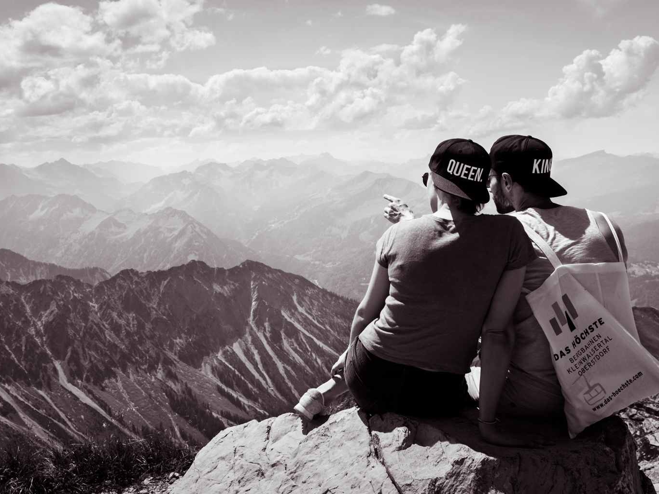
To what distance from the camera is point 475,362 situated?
11.4m

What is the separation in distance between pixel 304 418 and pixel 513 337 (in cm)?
362

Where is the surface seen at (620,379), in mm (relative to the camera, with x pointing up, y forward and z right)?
(-1448, 4734, 3178)

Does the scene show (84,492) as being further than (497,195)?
Yes

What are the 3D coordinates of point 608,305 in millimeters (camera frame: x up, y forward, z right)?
(-642, 4777, 3079)

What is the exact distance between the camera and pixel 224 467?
278 inches

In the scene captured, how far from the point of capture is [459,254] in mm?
4660

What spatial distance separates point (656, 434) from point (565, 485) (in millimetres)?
6504

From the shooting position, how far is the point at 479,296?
186 inches

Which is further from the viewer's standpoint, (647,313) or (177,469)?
(647,313)

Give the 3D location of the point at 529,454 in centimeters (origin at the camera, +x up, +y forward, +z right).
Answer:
(-230, 480, 222)

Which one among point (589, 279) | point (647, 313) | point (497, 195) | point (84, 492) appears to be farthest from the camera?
point (647, 313)

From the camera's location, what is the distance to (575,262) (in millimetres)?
4761

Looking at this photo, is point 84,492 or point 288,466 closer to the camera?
point 288,466

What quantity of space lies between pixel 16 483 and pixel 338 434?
5.75 m

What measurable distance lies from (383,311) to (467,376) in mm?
1985

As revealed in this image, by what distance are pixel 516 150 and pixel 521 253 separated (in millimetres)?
1311

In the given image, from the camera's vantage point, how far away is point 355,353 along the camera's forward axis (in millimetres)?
5515

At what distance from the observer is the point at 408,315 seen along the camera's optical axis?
4.90 meters

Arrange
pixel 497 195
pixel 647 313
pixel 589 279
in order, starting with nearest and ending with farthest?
pixel 589 279 → pixel 497 195 → pixel 647 313

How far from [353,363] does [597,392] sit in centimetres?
277

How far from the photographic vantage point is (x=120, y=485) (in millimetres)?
7984

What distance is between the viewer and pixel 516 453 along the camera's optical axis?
15.9 ft
